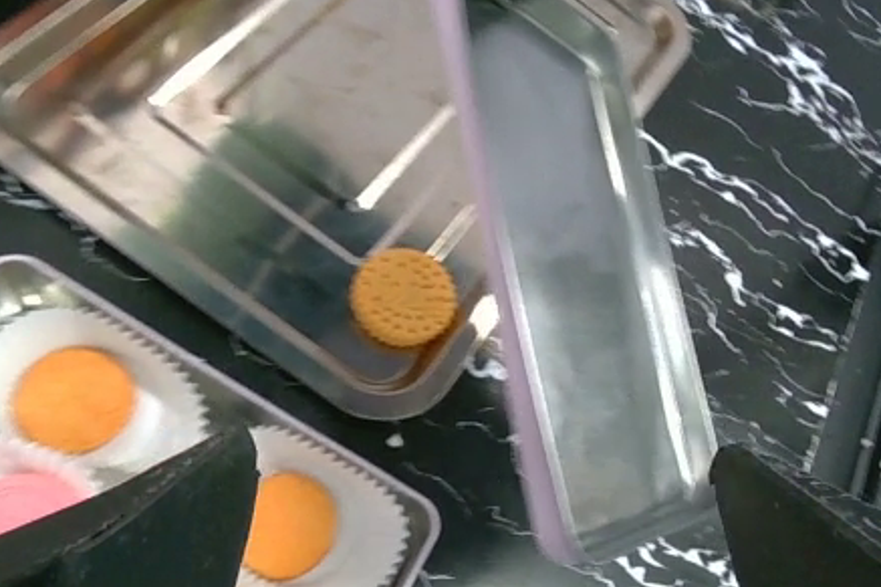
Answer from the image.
1. If the pink cookie at (7, 503) and the round orange cookie at (293, 523) were both pushed rightward across the camera's view, which of the round orange cookie at (293, 523) or the pink cookie at (7, 503) would be in the lead?
the round orange cookie
2. Which side of the pink cookie at (7, 503), left or right in the camera view, faces away from the round orange cookie at (293, 523)?
left
